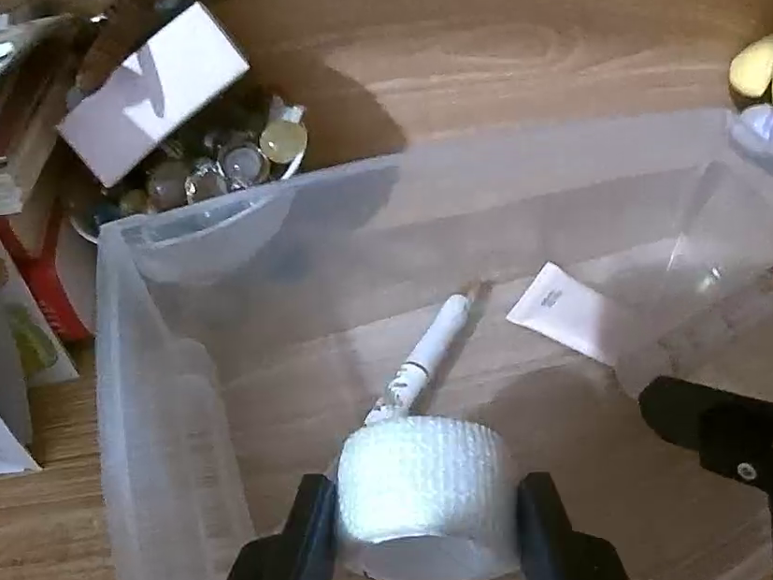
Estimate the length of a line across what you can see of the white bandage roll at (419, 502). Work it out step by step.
True span ≈ 3.5 cm
Edges: (337, 502), (515, 502)
Apparent span = 515 − 337 = 178 px
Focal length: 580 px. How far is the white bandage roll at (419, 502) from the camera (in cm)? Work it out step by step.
Depth = focal length × true span ÷ apparent span = 580 × 3.5 ÷ 178 = 11.4 cm
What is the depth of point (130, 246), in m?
0.160
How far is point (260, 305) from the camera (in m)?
0.205
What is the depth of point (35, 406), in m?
0.206
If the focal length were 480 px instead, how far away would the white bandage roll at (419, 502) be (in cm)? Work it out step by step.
Depth = focal length × true span ÷ apparent span = 480 × 3.5 ÷ 178 = 9.4 cm
